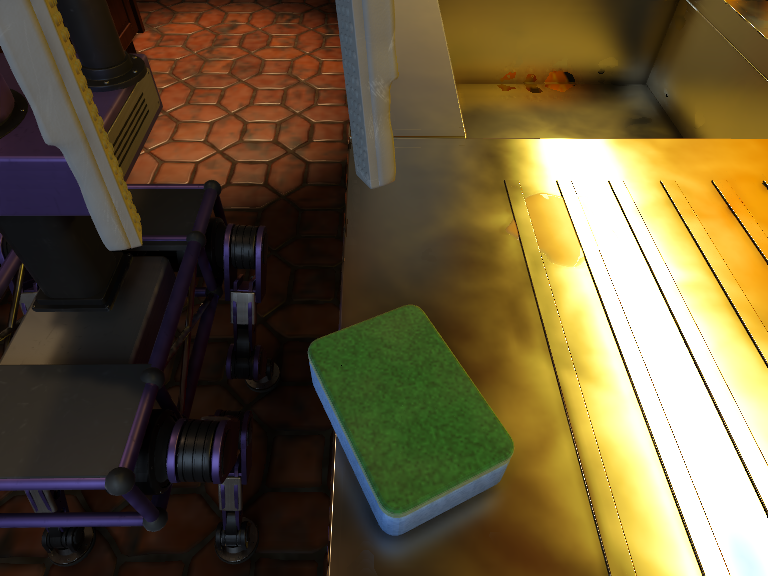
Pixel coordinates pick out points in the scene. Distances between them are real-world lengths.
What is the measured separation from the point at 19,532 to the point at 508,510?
4.331 ft

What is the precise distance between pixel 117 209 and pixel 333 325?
1.38m

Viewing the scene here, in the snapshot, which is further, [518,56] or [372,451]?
[518,56]

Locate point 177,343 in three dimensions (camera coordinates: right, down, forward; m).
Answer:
(-0.333, 0.089, 0.856)

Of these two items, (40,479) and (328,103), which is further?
(328,103)

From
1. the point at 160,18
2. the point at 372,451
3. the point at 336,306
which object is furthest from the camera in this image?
the point at 160,18

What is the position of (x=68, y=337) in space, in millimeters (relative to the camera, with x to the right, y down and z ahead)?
(-497, 78, 837)

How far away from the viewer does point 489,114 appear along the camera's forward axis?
30.37 inches

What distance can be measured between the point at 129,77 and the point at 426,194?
465 mm

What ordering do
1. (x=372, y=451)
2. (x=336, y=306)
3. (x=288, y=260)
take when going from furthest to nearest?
(x=288, y=260)
(x=336, y=306)
(x=372, y=451)

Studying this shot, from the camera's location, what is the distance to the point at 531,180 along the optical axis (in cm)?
40.7

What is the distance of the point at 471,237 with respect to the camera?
0.36 metres

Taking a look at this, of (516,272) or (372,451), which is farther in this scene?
(516,272)

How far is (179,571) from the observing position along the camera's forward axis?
1.11 m

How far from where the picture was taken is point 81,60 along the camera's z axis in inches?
24.91

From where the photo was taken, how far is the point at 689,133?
28.36 inches

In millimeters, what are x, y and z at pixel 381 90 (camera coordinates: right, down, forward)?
(-1, -67, 179)

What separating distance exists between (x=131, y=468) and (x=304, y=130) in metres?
1.77

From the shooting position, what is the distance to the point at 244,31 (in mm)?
2831

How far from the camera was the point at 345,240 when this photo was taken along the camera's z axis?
0.36 meters

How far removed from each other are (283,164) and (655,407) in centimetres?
193.0

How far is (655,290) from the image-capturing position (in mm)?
334

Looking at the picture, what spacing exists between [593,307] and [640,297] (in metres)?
0.03
